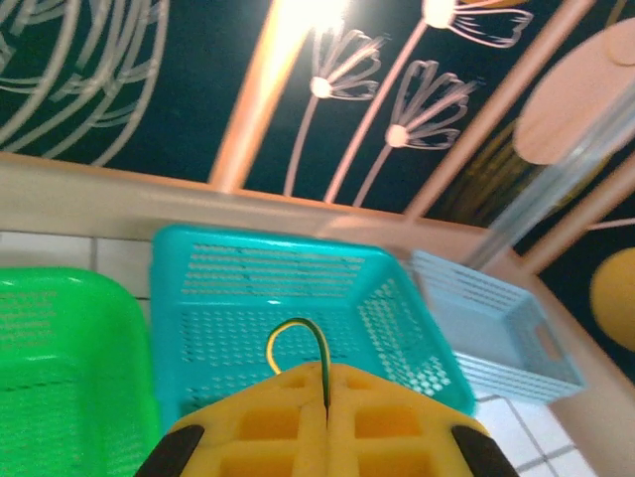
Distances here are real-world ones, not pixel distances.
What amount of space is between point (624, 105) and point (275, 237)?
62.7cm

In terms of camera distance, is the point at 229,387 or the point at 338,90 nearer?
the point at 229,387

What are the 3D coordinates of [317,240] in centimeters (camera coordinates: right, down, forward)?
(0.2, 0.0, 53.6)

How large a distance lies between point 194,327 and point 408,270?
36.7cm

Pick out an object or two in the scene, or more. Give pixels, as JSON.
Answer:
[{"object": "separate yellow-green wire", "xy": [324, 355]}]

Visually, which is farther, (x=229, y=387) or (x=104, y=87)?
(x=229, y=387)

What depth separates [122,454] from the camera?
31.4cm

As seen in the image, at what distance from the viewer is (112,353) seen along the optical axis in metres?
0.36

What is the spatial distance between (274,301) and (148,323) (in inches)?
8.93

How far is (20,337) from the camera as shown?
1.164 feet

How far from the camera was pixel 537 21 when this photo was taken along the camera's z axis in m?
0.49

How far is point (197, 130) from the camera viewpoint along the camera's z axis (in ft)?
1.48

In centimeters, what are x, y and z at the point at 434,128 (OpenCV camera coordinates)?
(17.3, -16.4, 57.2)

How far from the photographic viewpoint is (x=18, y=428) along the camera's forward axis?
0.33 m

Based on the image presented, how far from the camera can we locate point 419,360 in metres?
0.52

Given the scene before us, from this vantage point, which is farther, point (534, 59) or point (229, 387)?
point (534, 59)

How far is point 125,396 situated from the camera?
32.7cm

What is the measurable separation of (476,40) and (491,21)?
0.081 feet
